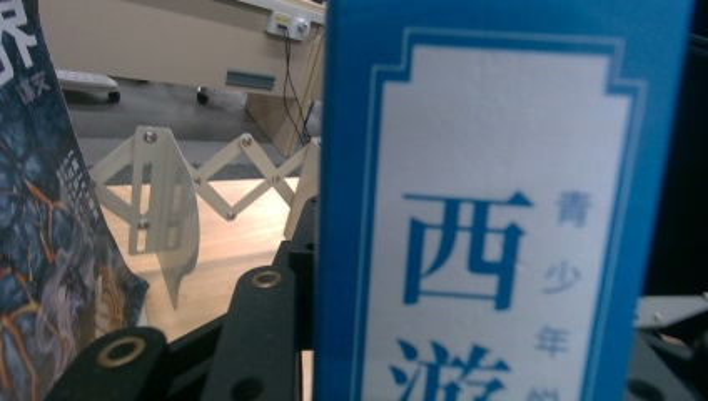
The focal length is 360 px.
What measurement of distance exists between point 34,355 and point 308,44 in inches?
64.22

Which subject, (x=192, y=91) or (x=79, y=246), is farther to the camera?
(x=192, y=91)

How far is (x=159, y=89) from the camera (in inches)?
79.80

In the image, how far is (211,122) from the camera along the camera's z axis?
6.341 ft

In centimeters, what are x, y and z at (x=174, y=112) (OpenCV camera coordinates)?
(-93.9, -45.8, 187.9)

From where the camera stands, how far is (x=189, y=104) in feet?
6.607

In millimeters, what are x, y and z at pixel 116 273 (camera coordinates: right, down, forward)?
(-192, 58, 290)

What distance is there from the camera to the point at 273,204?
0.512m

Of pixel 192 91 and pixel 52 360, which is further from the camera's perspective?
pixel 192 91

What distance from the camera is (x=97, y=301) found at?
250mm

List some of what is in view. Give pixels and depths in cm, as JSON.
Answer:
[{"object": "blue cover", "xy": [503, 208], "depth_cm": 5.0}]

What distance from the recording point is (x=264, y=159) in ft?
1.168

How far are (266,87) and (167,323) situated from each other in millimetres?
1484

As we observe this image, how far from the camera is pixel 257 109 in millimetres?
2101

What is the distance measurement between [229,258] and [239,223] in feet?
0.212

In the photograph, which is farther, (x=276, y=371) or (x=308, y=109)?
(x=308, y=109)

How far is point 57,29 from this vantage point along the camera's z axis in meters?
1.131

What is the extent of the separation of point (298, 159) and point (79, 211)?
0.640ft
